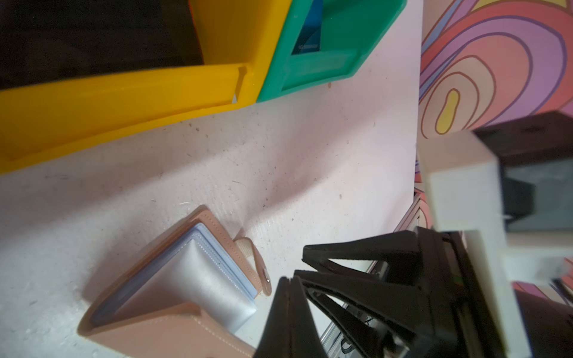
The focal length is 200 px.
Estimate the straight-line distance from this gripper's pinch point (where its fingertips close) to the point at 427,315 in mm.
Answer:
71

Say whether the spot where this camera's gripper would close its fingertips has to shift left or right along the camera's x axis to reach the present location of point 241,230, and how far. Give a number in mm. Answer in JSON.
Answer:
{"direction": "left", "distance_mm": 40}

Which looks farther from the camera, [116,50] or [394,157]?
[394,157]

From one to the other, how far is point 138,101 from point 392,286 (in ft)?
0.51

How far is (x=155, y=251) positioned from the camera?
129mm

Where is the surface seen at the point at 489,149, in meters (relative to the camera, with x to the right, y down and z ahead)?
(0.075, -0.009, 0.074)

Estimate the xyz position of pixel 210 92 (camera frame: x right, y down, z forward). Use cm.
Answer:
(-3.9, -4.0, 10.2)

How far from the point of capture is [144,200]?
0.12 m

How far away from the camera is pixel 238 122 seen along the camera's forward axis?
0.509 feet

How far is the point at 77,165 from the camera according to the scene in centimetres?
10.0

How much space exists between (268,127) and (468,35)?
0.48 m

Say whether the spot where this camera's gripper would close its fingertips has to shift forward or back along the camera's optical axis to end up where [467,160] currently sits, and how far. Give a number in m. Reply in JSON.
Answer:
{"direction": "back", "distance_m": 0.021}

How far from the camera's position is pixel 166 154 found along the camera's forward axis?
0.13 meters

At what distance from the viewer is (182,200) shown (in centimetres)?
13.6

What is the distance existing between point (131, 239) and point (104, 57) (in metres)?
0.09

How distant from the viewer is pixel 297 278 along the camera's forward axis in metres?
0.09

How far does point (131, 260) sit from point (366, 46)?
0.739 ft

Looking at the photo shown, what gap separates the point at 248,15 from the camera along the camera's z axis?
0.09 meters

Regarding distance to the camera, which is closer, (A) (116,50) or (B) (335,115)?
(A) (116,50)

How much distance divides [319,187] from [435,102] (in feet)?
1.35

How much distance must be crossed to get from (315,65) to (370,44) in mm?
63

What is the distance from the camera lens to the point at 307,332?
63mm

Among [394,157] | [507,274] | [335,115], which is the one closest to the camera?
[507,274]

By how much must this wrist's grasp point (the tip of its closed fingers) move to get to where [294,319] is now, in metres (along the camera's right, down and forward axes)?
(0.002, -0.005, -0.027)

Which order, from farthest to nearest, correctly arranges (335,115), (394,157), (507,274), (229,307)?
(394,157) > (335,115) > (229,307) > (507,274)

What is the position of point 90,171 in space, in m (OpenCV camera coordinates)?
(-0.102, -0.002, 0.103)

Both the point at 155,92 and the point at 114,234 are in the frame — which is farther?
the point at 114,234
